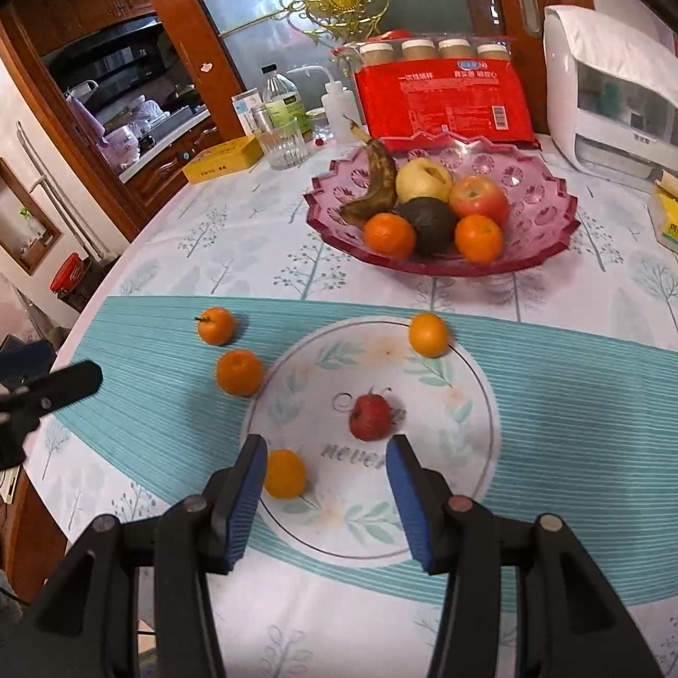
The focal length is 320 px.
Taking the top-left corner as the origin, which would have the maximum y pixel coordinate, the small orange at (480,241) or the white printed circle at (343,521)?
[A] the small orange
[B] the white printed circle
B
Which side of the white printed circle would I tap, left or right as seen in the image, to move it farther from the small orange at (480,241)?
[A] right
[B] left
A
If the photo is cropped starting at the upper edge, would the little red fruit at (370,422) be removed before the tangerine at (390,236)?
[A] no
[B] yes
A
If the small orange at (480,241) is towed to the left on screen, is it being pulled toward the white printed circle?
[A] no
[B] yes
B
